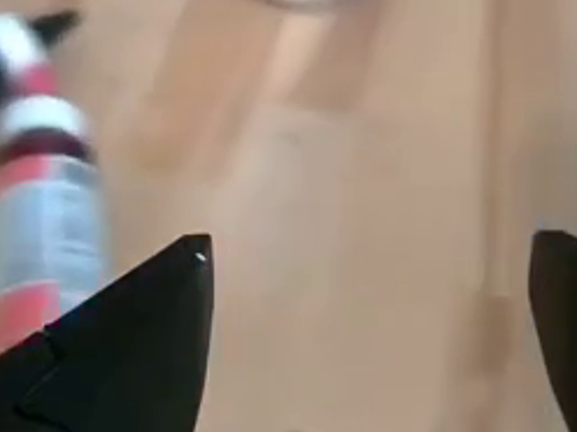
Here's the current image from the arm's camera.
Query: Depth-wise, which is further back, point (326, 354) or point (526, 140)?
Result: Point (526, 140)
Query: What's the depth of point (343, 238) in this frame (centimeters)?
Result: ~27.6 cm
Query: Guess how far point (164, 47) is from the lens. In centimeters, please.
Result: ~31.6 cm
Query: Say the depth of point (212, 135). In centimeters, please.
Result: ~29.4 cm
